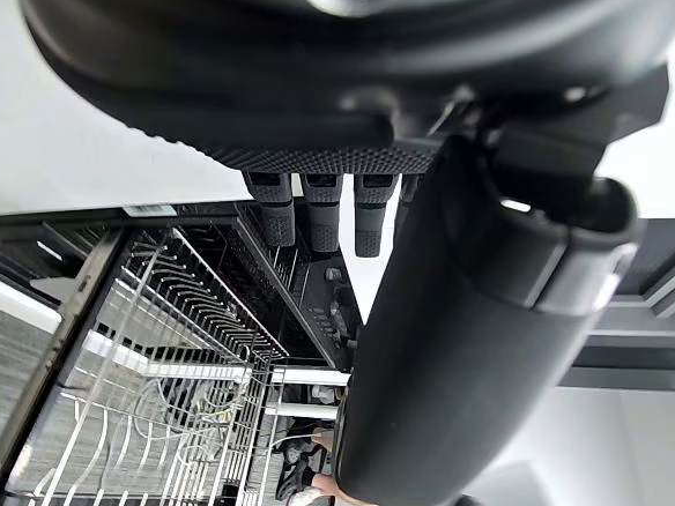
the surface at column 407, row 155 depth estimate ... 7.5 centimetres
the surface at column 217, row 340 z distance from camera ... 69.6 centimetres
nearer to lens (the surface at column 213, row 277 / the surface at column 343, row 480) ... the surface at column 343, row 480
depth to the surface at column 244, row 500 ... 59.6 centimetres
